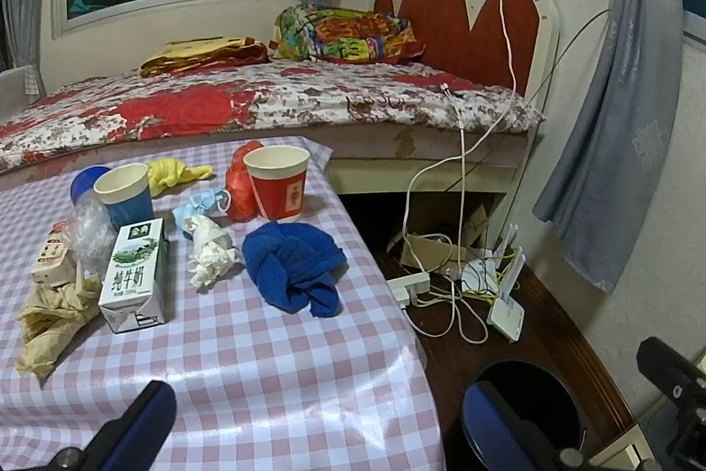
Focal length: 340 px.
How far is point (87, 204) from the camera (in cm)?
31.3
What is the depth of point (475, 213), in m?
1.005
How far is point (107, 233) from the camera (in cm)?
31.2
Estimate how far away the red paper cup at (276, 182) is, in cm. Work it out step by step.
Physical size ≈ 6.1 cm
Endpoints: (250, 182), (305, 182)
Size in pixels = 305 − 250 = 55 px
Distance from the camera = focal length × physical size / size in pixels = 340 × 6.1 / 55 = 37.7 cm
